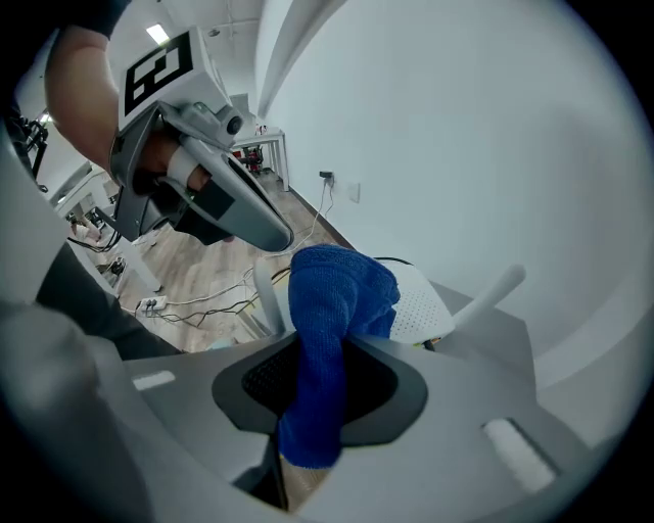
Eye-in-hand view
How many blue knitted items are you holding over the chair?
One

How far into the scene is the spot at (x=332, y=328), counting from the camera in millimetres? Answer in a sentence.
Along the camera's viewing axis, the spot at (x=332, y=328) is 92 millimetres out.

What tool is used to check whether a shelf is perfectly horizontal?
A spirit level

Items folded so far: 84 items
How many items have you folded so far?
84 items

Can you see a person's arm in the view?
Yes

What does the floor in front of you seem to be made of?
Wood or wood-look planks

